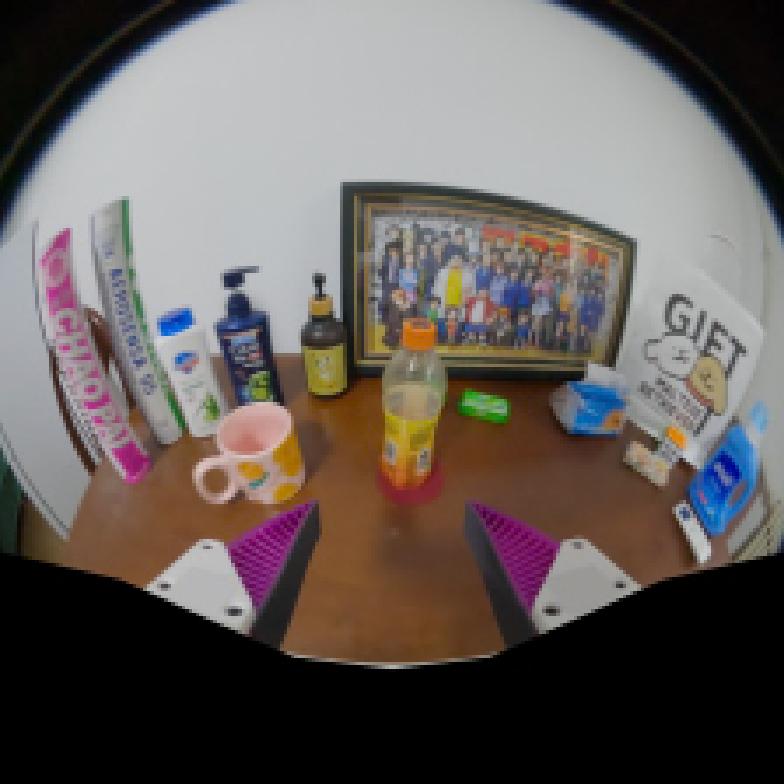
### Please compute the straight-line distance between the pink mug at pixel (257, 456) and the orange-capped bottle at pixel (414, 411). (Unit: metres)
About 0.169 metres.

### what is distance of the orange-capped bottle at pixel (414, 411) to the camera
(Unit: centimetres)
About 28.6 centimetres.

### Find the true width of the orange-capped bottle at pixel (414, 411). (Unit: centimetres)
About 5.7 centimetres.

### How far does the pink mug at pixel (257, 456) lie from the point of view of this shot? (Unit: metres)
About 0.291 metres.

